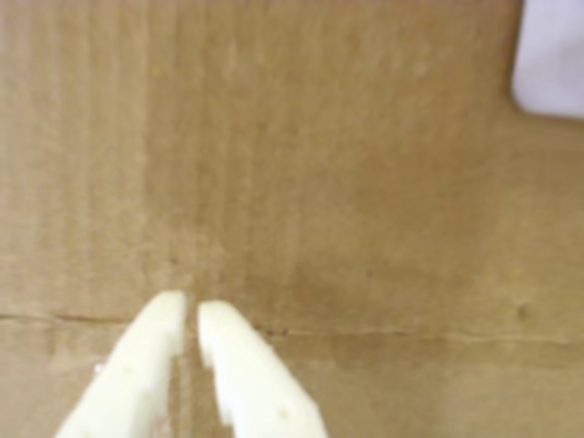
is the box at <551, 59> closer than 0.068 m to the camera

nope

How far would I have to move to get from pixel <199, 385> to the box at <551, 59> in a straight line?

In the real scene, pixel <199, 385> and the box at <551, 59> are separated by 0.077 m, point to point.

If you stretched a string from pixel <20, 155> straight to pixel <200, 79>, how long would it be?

Pixel <20, 155> and pixel <200, 79> are 0.030 m apart.

